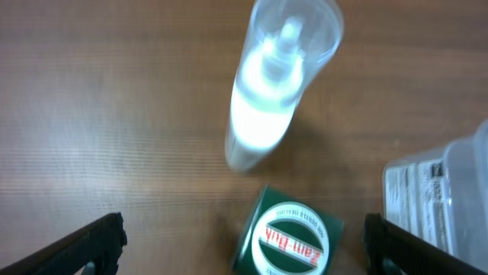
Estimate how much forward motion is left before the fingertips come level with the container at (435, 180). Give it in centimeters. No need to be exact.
about 6 cm
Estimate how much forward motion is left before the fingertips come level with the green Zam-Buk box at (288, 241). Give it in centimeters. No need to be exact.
about 5 cm
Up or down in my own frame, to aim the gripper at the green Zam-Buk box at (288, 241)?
down
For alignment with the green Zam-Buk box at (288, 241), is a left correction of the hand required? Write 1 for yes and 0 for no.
0
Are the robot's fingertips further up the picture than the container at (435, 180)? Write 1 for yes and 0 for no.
0
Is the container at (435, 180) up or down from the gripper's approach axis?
down
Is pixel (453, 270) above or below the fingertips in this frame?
below
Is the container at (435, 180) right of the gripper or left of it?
right
